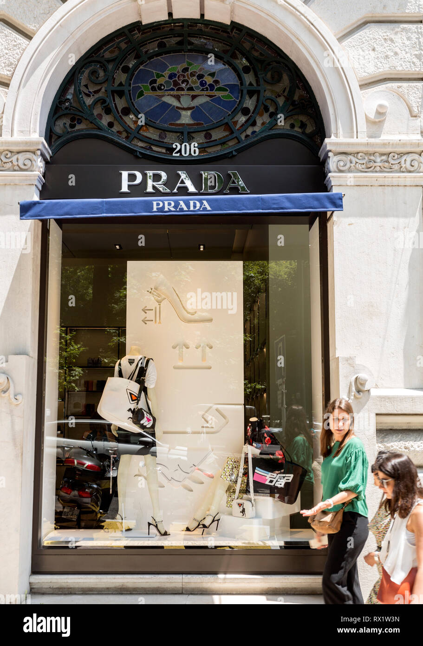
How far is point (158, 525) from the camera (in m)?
6.613
